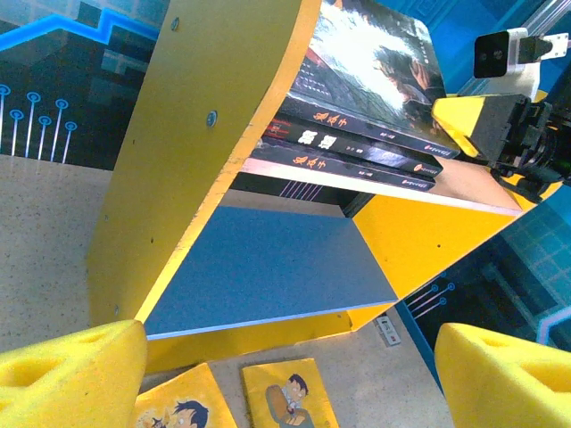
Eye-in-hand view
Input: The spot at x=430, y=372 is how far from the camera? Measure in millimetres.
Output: 808
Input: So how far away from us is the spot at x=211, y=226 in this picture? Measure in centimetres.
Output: 52.1
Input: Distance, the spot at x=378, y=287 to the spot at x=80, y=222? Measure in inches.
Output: 21.1
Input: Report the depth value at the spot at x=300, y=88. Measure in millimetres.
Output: 218
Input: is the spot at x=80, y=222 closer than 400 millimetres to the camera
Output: no
